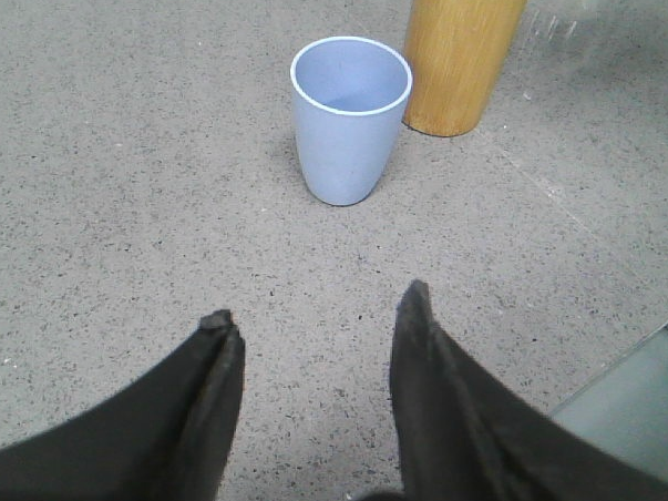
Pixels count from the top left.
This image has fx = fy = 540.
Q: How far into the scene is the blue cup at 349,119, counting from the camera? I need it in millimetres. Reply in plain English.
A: Relative to the camera, the blue cup at 349,119 sits at a depth of 325 millimeters.
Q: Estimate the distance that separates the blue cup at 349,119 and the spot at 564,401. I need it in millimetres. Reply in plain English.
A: The 3D distance between the blue cup at 349,119 and the spot at 564,401 comes to 219 millimeters.
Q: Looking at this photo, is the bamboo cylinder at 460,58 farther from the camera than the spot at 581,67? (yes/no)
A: no
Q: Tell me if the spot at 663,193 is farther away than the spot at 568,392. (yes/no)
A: yes
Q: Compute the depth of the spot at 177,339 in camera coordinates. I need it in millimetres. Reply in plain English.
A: In this image, the depth of the spot at 177,339 is roughly 349 millimeters.
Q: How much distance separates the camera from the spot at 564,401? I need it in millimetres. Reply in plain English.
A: In this image, the depth of the spot at 564,401 is roughly 345 millimeters.
